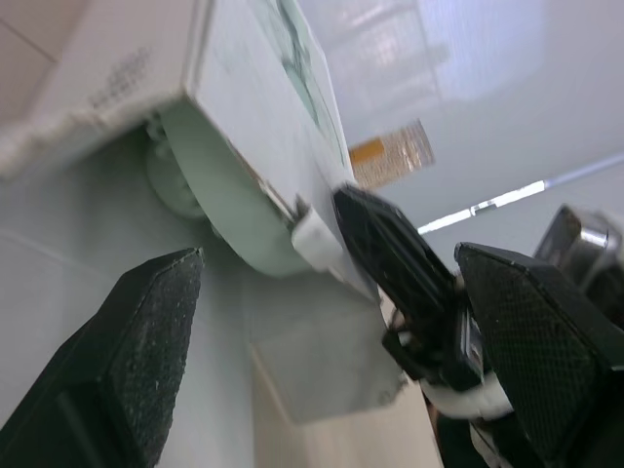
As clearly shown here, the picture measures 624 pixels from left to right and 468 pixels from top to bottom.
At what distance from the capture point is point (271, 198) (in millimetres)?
105

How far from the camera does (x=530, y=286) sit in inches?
2.81

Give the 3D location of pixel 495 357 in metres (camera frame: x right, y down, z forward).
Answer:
(0.040, 0.027, 0.085)

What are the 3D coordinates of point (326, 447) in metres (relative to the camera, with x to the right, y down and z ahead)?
(0.009, 0.149, 0.269)

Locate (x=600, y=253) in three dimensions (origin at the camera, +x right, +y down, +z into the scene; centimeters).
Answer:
(9.6, 0.6, 12.8)

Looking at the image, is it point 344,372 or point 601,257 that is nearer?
point 601,257

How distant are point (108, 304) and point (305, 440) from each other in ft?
0.72

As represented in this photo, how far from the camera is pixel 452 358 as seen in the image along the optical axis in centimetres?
13.3

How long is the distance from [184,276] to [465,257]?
0.07m

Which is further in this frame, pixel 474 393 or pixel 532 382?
pixel 474 393

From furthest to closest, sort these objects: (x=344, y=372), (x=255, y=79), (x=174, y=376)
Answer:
(x=344, y=372), (x=255, y=79), (x=174, y=376)

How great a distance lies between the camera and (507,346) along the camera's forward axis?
8.0 cm

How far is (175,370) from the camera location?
8.0 cm

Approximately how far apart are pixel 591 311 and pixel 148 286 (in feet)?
0.26

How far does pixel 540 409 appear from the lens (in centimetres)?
6.9

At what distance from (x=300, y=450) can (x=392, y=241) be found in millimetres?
158

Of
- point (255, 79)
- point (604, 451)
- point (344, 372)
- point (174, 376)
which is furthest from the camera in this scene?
point (344, 372)

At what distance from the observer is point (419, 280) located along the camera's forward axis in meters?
0.15

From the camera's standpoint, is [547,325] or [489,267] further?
[489,267]

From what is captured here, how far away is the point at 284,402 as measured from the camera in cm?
23.0

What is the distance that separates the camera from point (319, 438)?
0.27 meters

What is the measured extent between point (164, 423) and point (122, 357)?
0.86 inches

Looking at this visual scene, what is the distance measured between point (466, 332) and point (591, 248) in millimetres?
51
